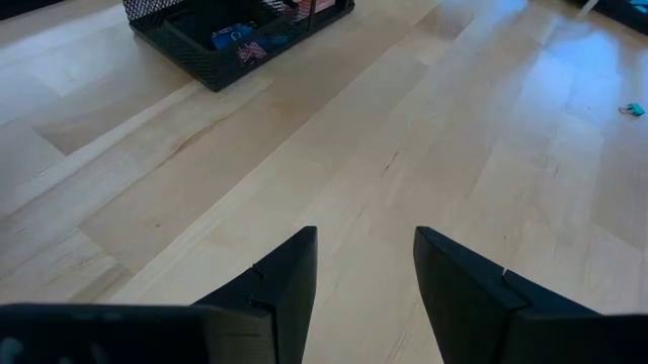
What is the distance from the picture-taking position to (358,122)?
278mm

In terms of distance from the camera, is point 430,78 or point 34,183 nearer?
point 34,183

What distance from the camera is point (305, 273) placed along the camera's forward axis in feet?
0.28

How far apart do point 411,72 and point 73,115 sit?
0.29 meters

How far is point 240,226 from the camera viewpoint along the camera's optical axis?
20.7cm

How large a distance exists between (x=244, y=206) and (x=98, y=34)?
0.20 m

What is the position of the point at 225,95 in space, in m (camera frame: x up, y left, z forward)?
(0.073, 0.082, 0.263)

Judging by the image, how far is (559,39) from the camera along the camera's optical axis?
1.451 ft

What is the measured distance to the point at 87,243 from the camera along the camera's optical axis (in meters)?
0.18

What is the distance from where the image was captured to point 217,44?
279 mm

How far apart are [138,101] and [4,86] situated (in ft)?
0.28

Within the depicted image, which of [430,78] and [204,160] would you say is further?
[430,78]

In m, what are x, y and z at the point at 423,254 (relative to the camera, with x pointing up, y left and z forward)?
(-0.019, -0.027, 0.091)

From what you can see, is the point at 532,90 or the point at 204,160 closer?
the point at 204,160

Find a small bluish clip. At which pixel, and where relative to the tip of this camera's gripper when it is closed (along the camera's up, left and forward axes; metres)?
[632, 107], offset (0.111, -0.348, 0.271)

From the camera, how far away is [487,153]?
292mm

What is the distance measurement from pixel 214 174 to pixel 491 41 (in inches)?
14.68

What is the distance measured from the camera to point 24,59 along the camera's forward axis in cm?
24.1
